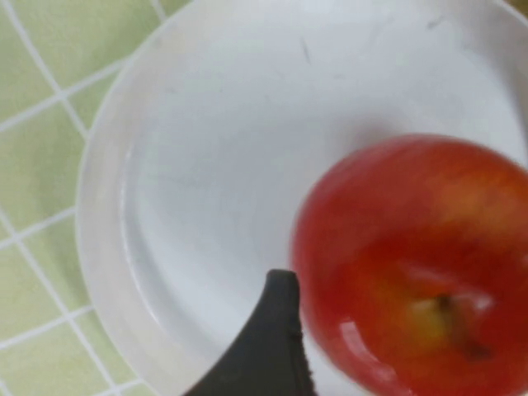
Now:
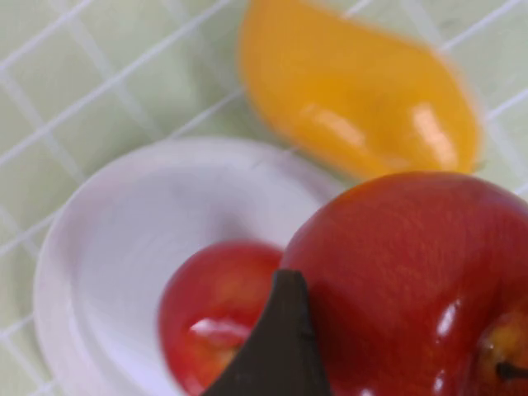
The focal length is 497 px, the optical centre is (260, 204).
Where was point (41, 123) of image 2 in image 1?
out of view
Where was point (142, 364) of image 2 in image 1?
[199, 302]
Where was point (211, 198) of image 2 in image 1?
[329, 86]
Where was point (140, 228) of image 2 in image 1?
[221, 119]
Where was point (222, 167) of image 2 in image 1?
[354, 41]
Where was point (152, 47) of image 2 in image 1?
out of view
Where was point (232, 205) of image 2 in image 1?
[358, 98]
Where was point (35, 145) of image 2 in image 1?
out of view
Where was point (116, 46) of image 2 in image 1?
out of view
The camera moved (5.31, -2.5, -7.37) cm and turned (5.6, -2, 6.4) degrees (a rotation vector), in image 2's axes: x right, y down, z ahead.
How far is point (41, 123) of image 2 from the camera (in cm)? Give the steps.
Same point in image 1: out of view, so can't triangulate
Depth ≈ 26.4 cm
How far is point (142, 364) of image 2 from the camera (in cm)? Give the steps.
Same point in image 1: (199, 302)
Lens distortion: small
With the camera's turn undone = (199, 302) rotated by (-5.6, 2, -6.4) degrees = (229, 359)
Parallax in x = 229 − 142 = 87 px
Pixels from centre = 229 − 260 = -31 px
Depth = (focal length × move right − pixels from centre × move ahead) ÷ parallax = (497 × 5.31 − (-31) × (-7.37)) ÷ 87 = (2639.07 − 228.47) ÷ 87 = 2410.6 ÷ 87 = 27.7 cm
